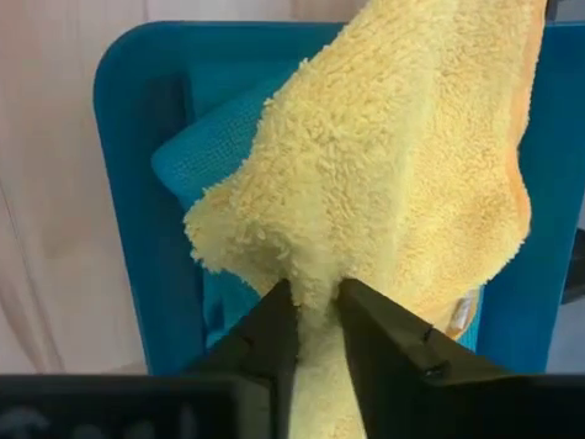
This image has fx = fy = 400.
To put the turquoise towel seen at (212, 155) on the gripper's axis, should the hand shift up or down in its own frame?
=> Up
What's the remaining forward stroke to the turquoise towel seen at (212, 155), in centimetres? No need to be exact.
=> 5 cm
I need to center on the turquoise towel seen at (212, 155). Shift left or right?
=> Left
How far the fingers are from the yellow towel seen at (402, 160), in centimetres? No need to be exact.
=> 4 cm
